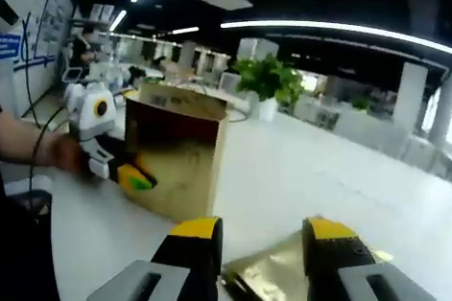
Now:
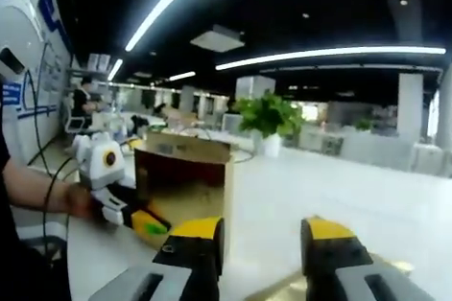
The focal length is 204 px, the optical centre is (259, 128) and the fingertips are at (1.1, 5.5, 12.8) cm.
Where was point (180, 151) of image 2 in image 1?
[174, 104]
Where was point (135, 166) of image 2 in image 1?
[126, 116]
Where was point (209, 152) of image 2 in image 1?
[204, 109]
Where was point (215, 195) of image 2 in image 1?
[205, 155]
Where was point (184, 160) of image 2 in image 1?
[177, 114]
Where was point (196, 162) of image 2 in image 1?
[189, 116]
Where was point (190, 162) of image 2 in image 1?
[183, 116]
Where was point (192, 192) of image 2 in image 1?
[182, 149]
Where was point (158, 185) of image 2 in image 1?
[148, 139]
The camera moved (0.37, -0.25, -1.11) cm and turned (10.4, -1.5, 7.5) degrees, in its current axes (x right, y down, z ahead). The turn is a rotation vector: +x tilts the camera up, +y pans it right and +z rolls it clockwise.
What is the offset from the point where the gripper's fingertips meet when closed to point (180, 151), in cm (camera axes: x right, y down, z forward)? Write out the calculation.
Match in image 1: (174, 104)
Lens distortion: small
Without the rotation = (174, 104) rotated by (-10.4, 1.5, -7.5) degrees = (180, 152)
Shift in y = 152 − 151 = 1 px, too small to triangulate
Depth ≈ 24.3 cm
Right of the camera ≈ -9.9 cm
Down from the camera ≈ 3.0 cm
From the fingertips = (right, down, depth) − fingertips = (-9.9, 3.0, 24.3) − (1.1, 5.5, 12.8) = (-11.0, -2.5, 11.5) cm
Between the fingers? no
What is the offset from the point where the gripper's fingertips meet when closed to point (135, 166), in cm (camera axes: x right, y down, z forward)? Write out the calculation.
Match in image 1: (126, 116)
Lens distortion: too large to triangulate
Depth ≈ 22.3 cm
Right of the camera ≈ -15.8 cm
Down from the camera ≈ 4.9 cm
From the fingertips = (right, down, depth) − fingertips = (-15.8, 4.9, 22.3) − (1.1, 5.5, 12.8) = (-16.9, -0.6, 9.5) cm
Between the fingers? no
